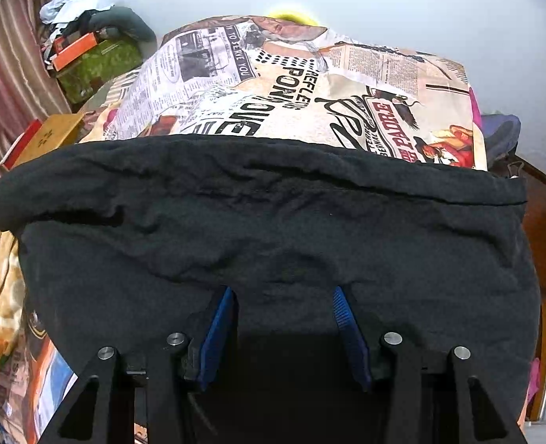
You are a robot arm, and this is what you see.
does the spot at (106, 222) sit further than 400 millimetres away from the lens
nope

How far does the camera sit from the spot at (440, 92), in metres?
0.363 metres

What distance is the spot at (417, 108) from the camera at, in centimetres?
36.6 centimetres

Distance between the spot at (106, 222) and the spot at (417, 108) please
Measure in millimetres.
502 millimetres

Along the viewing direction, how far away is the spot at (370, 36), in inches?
33.8 inches

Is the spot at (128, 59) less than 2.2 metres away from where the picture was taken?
yep

